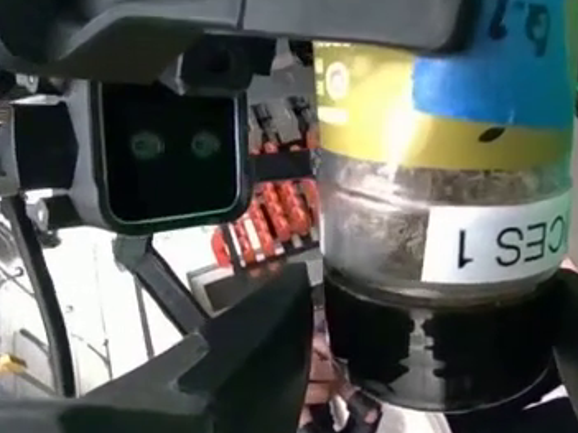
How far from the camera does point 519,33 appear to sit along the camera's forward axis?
6.9 cm

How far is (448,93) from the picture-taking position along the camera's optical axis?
70 millimetres

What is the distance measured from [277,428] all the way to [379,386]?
0.060 feet

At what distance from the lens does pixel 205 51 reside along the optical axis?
15.9 centimetres

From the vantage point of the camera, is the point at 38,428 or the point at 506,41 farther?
the point at 506,41

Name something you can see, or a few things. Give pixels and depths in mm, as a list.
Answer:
- jar (445, 145): 73 mm

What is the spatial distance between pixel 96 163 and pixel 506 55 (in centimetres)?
11.5

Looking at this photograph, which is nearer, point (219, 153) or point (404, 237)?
point (404, 237)

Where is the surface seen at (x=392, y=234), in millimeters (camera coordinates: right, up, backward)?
(16, -3, -80)

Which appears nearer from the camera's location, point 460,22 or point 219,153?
point 460,22

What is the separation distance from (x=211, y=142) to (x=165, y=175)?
17 millimetres

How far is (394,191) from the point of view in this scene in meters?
0.078

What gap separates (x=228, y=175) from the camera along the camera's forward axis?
171 mm

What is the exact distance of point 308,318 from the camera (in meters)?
0.096

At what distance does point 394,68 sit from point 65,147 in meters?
0.111

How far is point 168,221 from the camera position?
16.4 centimetres

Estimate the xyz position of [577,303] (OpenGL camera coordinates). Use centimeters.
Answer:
(4.9, -1.5, -8.4)

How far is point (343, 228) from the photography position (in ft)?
0.281
